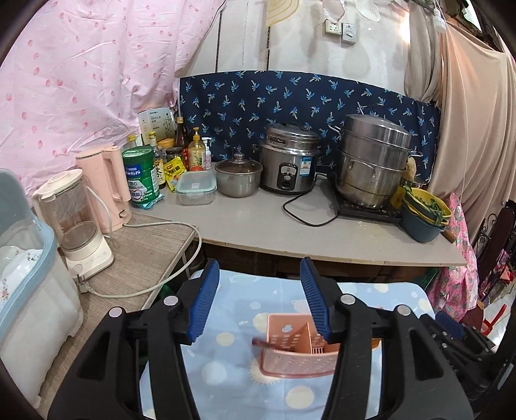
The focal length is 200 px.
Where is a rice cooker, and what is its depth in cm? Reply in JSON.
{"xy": [291, 148], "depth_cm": 69.5}
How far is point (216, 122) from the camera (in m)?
0.978
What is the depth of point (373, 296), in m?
0.417
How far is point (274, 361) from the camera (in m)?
0.220
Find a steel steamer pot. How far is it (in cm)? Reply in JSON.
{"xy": [375, 146], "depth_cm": 54.6}
